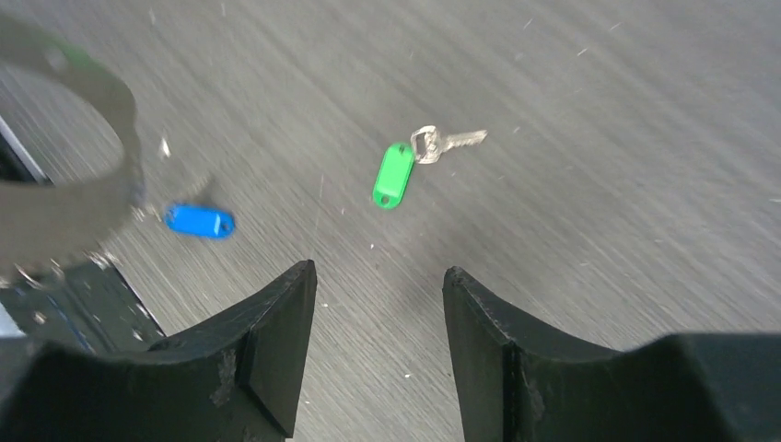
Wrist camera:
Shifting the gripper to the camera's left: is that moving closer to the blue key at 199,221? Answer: yes
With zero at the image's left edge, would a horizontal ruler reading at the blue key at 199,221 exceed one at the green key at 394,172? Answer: no
